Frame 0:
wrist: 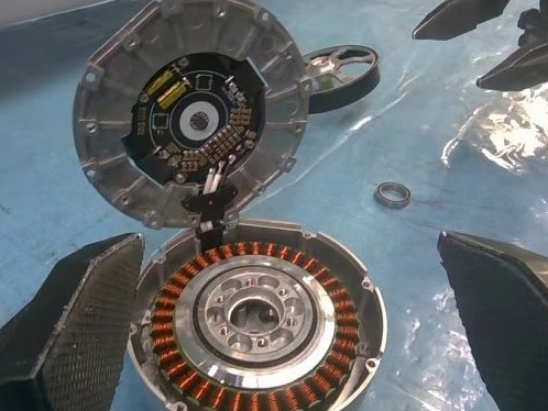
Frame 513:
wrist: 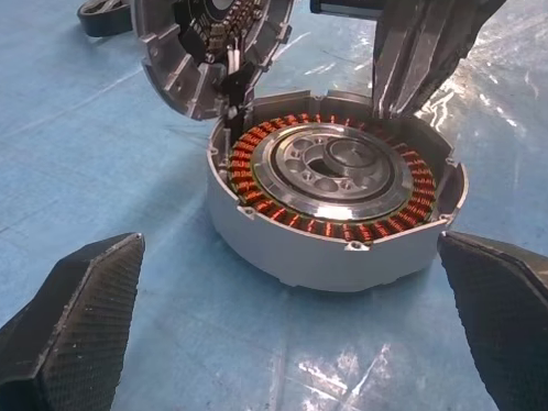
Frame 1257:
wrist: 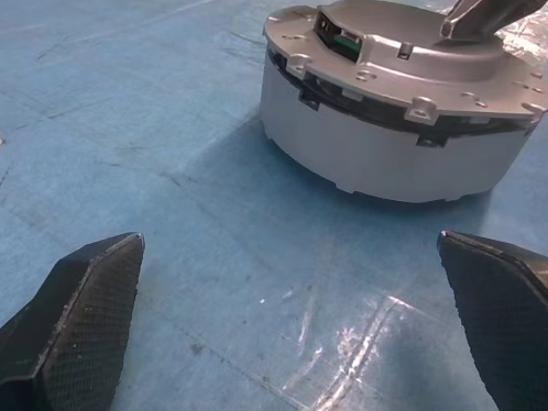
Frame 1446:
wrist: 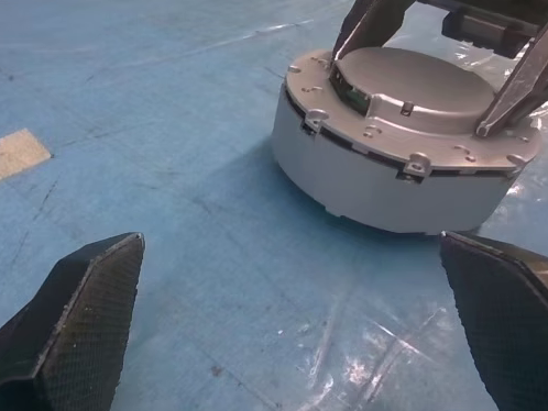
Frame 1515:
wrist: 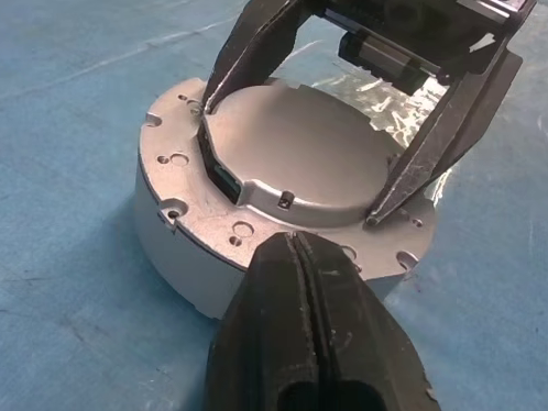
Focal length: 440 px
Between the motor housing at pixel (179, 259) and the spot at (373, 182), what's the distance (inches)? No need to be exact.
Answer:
Approximately 2 inches
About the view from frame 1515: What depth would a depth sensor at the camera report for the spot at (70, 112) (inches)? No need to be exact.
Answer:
Approximately 7 inches
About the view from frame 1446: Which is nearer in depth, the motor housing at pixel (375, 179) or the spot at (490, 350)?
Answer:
The spot at (490, 350)
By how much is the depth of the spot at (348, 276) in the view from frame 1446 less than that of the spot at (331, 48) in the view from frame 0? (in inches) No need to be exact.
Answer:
9 inches
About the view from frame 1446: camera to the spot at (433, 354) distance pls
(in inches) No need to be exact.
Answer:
Approximately 5 inches
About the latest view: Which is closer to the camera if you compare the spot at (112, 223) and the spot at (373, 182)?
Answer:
The spot at (373, 182)
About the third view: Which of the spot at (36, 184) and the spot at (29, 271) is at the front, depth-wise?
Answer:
The spot at (29, 271)
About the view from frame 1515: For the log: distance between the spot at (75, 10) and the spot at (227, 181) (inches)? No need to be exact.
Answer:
Approximately 9 inches
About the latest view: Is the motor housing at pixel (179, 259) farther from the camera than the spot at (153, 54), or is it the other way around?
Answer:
The spot at (153, 54)
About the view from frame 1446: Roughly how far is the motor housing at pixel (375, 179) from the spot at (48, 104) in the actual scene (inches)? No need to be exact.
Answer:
Approximately 6 inches
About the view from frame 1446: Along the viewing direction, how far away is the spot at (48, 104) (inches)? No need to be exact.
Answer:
Approximately 8 inches
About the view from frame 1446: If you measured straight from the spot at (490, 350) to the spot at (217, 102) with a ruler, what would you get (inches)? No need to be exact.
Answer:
Approximately 7 inches
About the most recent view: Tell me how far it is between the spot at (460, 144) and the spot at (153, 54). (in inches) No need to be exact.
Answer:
Approximately 7 inches
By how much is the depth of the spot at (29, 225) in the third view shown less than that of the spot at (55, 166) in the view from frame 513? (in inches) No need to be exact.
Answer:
3 inches
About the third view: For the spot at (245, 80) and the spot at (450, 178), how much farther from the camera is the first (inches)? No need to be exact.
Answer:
Approximately 3 inches
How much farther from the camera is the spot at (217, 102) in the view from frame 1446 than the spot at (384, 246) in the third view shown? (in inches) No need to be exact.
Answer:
3 inches
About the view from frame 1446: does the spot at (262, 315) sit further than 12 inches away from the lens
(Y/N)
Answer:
N
